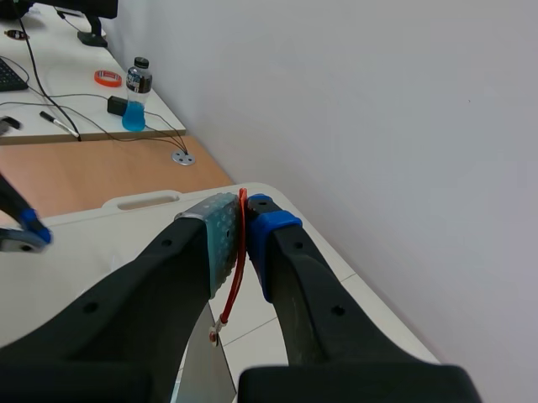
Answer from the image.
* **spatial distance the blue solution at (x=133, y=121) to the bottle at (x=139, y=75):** 0.154 metres
